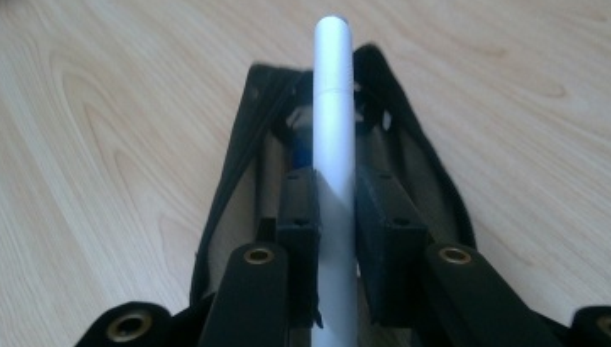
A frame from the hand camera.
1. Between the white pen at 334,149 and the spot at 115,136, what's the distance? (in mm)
Approximately 186 mm.
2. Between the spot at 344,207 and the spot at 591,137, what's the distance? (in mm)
Approximately 177 mm.
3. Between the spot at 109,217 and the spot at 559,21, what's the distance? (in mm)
Approximately 304 mm.
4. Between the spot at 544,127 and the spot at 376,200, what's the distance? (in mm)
Approximately 171 mm.
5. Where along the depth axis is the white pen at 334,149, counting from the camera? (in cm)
Approximately 10.8 cm.
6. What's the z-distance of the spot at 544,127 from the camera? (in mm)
Approximately 207 mm.
